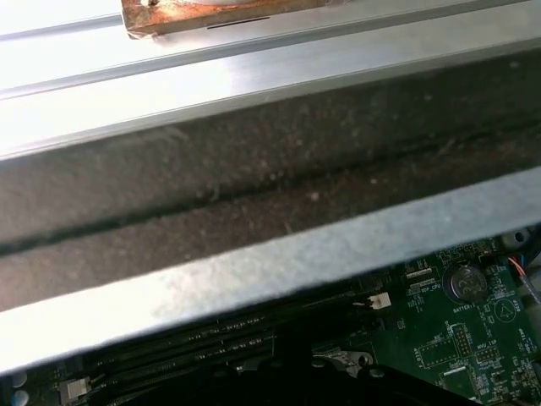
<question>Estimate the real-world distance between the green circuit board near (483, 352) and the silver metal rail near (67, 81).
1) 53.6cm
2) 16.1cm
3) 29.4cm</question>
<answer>3</answer>
